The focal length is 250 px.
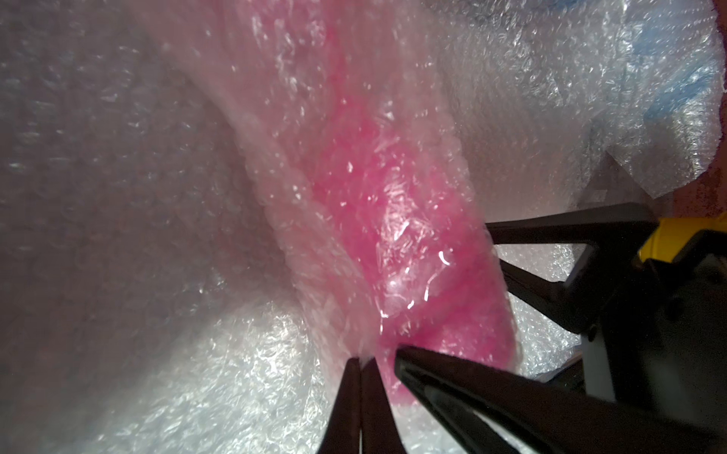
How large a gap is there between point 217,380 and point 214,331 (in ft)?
0.09

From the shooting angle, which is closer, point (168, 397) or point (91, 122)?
point (91, 122)

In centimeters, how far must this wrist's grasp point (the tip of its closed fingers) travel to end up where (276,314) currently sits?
7.7

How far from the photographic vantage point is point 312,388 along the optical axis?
166 millimetres

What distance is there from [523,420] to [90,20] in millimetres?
203

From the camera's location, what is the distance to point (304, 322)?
161 millimetres

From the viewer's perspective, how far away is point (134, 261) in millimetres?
121

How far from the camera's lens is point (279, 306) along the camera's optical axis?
15.3 centimetres

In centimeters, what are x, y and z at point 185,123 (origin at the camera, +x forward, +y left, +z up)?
(12.5, 8.6, 4.7)

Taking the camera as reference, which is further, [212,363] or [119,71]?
[212,363]

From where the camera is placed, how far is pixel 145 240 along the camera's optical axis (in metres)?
0.12

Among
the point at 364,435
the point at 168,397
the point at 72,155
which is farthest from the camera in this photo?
the point at 168,397

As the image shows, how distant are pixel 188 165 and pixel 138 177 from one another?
21 mm

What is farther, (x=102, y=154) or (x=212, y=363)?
(x=212, y=363)

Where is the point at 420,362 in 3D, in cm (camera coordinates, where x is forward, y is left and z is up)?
(8.5, -2.0, -4.3)

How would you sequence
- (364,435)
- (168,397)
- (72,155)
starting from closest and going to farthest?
1. (364,435)
2. (72,155)
3. (168,397)

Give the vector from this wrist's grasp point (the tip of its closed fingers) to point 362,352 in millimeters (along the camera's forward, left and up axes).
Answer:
(52, -1, -19)

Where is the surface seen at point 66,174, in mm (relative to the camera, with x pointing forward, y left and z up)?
(109, 126, 20)

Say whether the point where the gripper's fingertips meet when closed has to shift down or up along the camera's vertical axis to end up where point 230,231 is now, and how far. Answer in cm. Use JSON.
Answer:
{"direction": "up", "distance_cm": 4.7}

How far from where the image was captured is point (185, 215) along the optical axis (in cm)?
12.9

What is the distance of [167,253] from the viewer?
12.7 cm

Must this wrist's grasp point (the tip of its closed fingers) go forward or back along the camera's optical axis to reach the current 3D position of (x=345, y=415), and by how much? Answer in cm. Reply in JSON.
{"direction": "back", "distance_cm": 2.8}

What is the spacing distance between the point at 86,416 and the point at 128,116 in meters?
0.13

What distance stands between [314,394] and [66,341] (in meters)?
0.13

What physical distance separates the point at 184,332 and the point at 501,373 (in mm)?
145

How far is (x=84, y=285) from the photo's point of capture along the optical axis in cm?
11.4

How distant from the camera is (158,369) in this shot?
0.13 m
